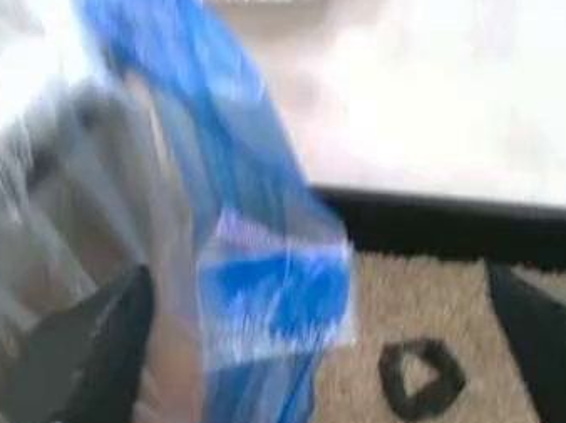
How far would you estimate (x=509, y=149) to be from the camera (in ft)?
1.47

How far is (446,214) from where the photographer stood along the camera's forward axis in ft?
1.58

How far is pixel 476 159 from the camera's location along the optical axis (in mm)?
457

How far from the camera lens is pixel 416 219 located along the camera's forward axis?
0.49 meters

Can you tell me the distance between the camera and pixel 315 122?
18.43 inches

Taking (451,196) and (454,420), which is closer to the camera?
(454,420)

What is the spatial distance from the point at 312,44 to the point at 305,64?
0.01 meters

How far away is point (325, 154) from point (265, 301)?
12.44 inches

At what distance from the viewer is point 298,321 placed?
17.0 cm

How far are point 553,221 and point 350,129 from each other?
18.1 cm

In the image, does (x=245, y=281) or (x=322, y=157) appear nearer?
(x=245, y=281)

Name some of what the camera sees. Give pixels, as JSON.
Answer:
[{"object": "black ring", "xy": [421, 378]}]

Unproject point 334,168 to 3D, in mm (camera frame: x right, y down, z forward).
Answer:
(45, -28, 483)

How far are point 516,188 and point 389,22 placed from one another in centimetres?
15.2

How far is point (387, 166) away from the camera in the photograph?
0.47 metres

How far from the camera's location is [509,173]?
457 mm

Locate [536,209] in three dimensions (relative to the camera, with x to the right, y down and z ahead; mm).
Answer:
(214, 0, 466)

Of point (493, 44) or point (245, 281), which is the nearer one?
point (245, 281)
